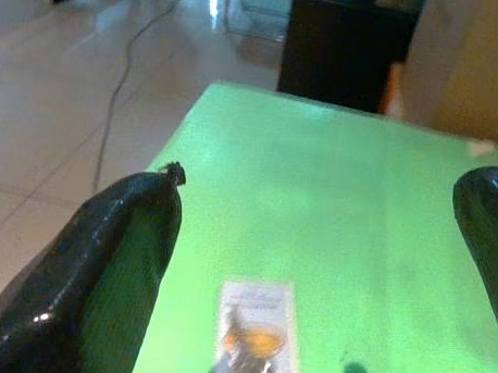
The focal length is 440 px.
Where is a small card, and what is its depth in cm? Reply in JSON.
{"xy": [256, 339], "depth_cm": 28.2}
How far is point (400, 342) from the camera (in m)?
0.304
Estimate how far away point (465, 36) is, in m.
0.520
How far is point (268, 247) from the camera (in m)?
0.354
